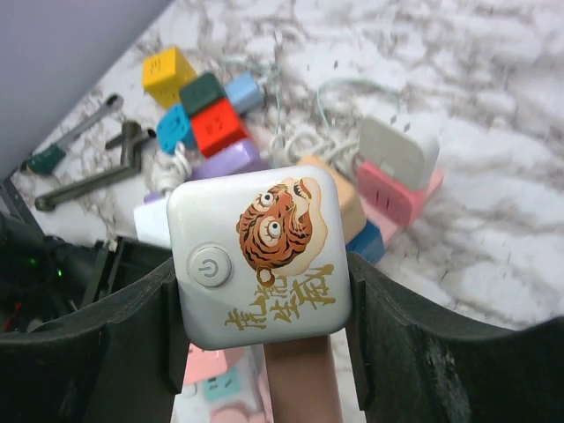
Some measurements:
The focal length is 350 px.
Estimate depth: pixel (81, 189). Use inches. Approximately 21.2 in.
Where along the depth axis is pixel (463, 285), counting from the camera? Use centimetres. Roughly 32.9 cm.
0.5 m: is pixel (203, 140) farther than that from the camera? Nope
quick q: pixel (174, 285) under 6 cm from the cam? Nope
